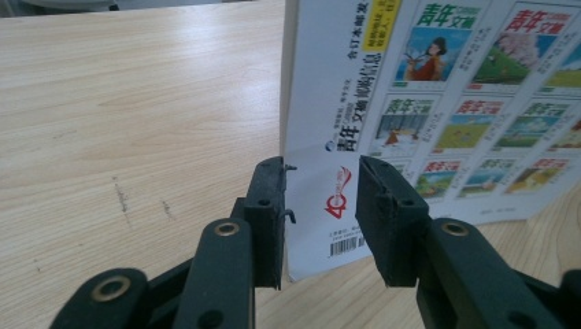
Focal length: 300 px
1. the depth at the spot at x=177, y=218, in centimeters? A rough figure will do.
17
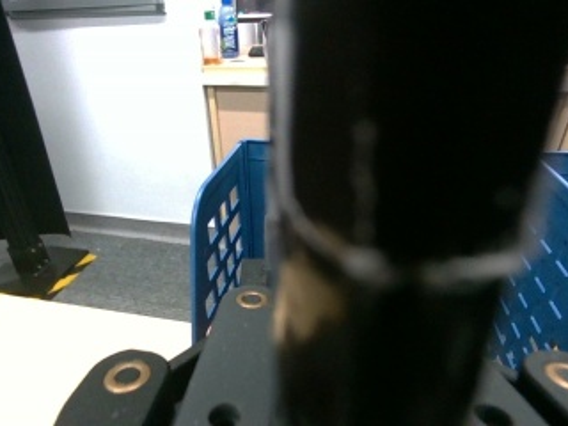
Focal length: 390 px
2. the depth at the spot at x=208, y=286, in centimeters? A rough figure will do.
20
